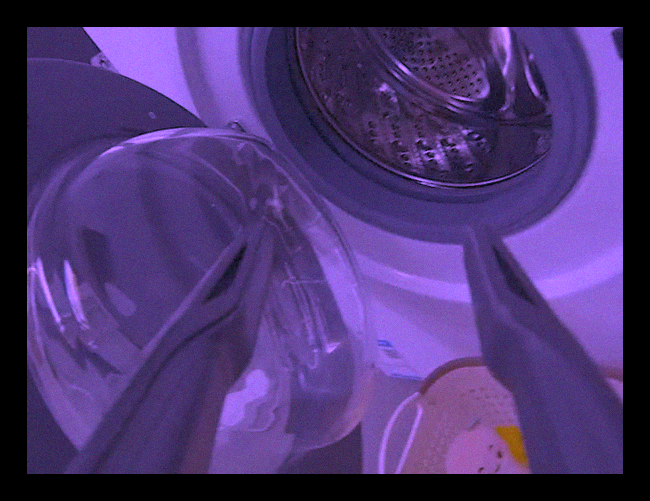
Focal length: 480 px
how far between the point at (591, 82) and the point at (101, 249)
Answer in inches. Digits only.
13.7
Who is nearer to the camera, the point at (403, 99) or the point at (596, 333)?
point at (596, 333)
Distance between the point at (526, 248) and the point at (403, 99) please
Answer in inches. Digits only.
13.7
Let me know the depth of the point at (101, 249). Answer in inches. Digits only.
11.7
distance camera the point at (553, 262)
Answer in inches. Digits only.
18.3
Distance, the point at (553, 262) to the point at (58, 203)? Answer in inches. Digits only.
16.7
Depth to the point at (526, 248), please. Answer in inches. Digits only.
18.5
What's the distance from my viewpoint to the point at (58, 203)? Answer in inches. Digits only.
11.5
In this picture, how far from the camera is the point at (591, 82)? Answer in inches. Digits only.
12.6
